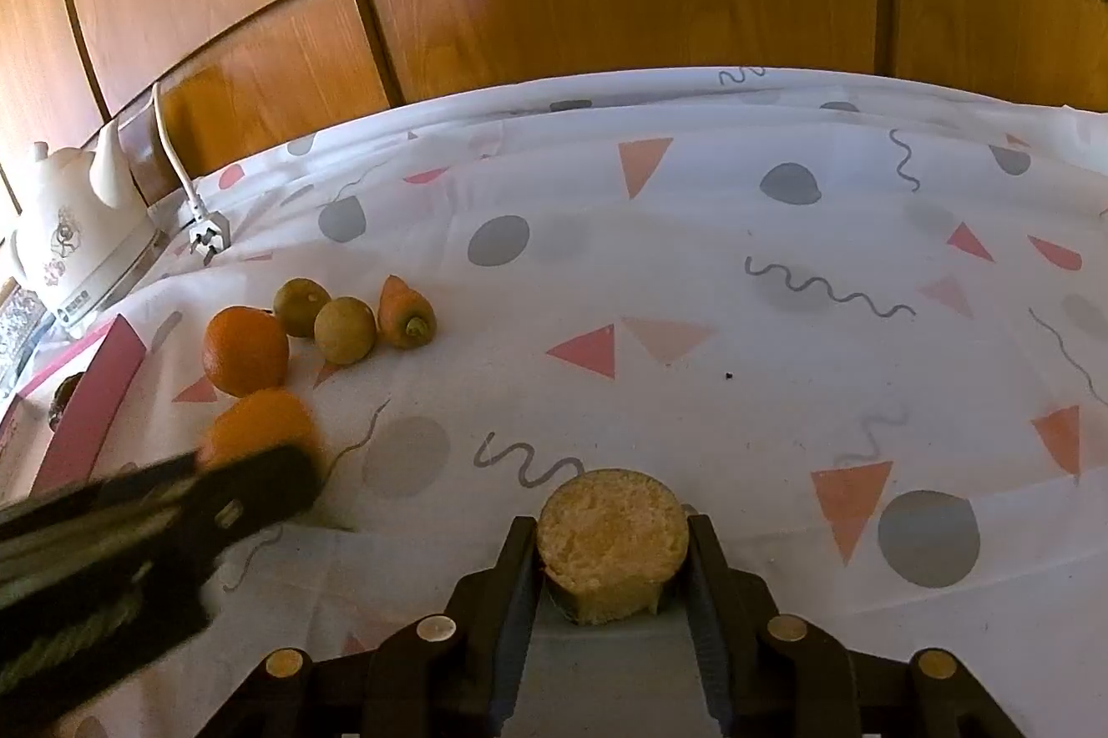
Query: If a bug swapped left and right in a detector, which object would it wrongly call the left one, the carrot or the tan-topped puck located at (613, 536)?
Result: The tan-topped puck
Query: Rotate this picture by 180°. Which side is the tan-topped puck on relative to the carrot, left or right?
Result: Left
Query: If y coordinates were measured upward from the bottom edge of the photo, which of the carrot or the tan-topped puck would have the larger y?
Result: The carrot
